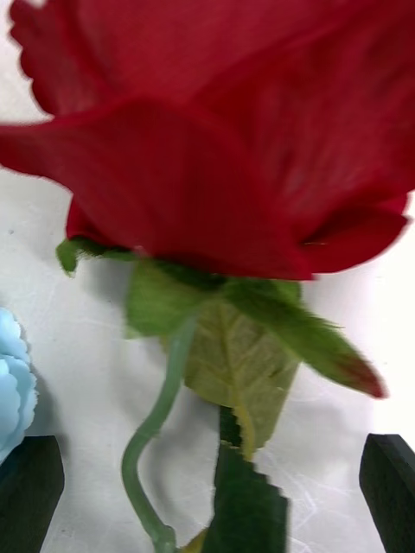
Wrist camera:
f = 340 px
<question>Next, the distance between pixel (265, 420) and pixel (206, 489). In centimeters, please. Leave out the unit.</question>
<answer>3.2</answer>
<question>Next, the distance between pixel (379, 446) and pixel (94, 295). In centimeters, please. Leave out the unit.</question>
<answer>9.1</answer>
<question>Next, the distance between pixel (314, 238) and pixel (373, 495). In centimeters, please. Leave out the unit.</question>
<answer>7.7</answer>
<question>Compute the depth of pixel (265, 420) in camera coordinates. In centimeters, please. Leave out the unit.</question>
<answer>10.6</answer>
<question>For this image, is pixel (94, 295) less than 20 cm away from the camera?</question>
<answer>Yes</answer>
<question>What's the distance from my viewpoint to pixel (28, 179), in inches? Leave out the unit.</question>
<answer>3.9</answer>
